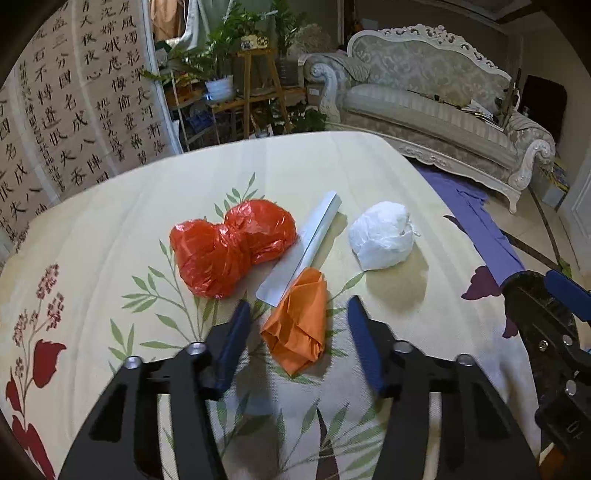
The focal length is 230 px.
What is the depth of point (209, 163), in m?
0.244
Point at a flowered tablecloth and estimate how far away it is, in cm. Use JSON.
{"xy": [111, 229], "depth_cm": 18.2}
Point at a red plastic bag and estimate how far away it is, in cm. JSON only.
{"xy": [229, 247], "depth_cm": 11.8}
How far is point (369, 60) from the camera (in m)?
1.381
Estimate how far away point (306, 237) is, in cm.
14.7
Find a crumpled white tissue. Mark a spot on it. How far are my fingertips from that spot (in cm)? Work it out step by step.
Where the fingertips would meet: at (298, 307), depth ≈ 13.1 cm
Crumpled white tissue: at (384, 240), depth ≈ 11.9 cm
Forward = object depth - fingertip depth = 11.9 - 13.1 = -1.2 cm
Right of the fingertips ≈ 4.8 cm
Down from the fingertips ≈ -3.9 cm
Total distance = √(forward² + right² + down²) = √((-1.2)² + 4.8² + (-3.9)²) = 6.3 cm
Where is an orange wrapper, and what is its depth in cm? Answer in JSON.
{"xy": [299, 329], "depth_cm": 10.9}
